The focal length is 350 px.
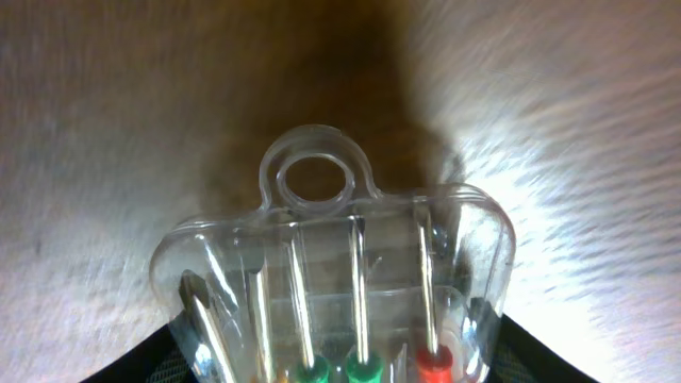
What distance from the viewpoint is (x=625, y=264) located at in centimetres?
9.2

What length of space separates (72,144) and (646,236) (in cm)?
13.5

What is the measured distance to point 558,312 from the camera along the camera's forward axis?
0.334ft

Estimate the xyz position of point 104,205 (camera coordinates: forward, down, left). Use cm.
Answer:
(7.9, 0.4, 5.3)

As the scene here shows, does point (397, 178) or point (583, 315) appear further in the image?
point (583, 315)

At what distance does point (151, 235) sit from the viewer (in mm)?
83

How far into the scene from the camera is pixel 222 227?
78mm

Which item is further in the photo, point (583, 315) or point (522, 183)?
point (583, 315)

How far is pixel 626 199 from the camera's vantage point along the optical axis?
0.080 m

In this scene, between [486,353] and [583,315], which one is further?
[583,315]

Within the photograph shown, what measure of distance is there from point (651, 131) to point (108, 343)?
15.3 cm

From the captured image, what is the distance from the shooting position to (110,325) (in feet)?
0.333

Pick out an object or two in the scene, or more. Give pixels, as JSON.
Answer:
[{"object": "case", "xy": [341, 265]}]

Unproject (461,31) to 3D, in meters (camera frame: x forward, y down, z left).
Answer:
(0.060, -0.028, -0.022)

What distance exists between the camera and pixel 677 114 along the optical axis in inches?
2.74

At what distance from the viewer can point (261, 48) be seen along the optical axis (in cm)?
6.1

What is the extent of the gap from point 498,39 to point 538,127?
21 mm

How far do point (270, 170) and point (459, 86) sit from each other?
4.1 cm
